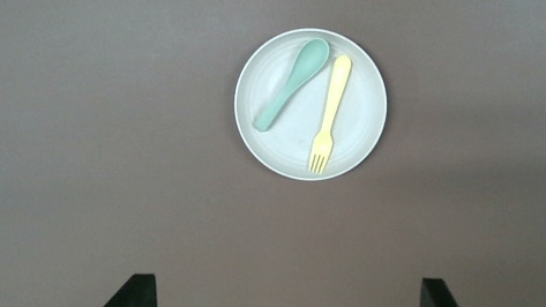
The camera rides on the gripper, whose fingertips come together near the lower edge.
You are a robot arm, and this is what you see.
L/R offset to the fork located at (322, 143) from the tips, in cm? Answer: Looks like 1.6 cm right.
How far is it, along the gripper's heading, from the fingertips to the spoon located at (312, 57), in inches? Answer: The spoon located at (312, 57): 16.9 in.
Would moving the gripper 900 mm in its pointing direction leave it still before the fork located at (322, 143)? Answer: no
